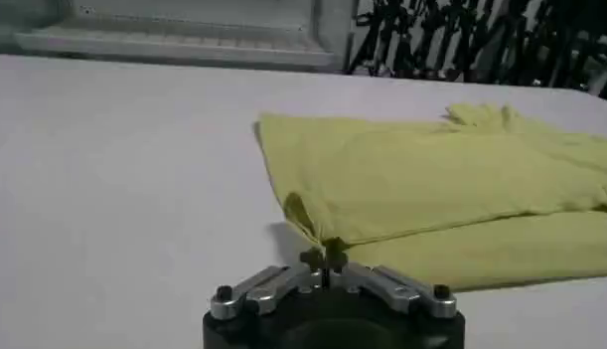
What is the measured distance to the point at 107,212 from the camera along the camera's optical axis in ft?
0.82

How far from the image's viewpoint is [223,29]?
1.23 meters

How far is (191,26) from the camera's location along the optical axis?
1.21 metres

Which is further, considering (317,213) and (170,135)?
(170,135)

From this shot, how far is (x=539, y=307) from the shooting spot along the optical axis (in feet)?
0.71

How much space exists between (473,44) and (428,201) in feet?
4.79

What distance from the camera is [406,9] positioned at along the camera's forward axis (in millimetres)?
1102

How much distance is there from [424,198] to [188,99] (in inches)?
13.37

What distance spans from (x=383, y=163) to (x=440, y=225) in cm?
9.6

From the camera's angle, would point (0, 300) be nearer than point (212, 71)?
Yes

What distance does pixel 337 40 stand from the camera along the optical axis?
3.429 feet

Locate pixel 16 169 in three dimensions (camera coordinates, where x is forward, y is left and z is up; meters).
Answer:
(0.282, 0.250, 0.004)

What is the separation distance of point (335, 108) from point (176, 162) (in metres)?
0.26

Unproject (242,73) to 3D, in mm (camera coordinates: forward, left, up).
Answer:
(594, 110, 183)

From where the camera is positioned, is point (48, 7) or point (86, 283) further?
point (48, 7)

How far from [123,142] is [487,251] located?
0.36 metres

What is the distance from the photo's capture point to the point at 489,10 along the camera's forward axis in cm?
143.0

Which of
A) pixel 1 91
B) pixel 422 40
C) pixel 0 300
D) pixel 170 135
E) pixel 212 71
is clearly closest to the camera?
pixel 0 300

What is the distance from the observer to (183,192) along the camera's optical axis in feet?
0.92

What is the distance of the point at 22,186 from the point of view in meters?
0.26

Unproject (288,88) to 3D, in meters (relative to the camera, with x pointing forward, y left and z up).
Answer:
(0.548, 0.025, 0.142)

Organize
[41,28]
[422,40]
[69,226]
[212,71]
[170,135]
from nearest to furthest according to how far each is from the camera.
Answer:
1. [69,226]
2. [170,135]
3. [212,71]
4. [41,28]
5. [422,40]

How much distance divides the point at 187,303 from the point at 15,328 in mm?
84
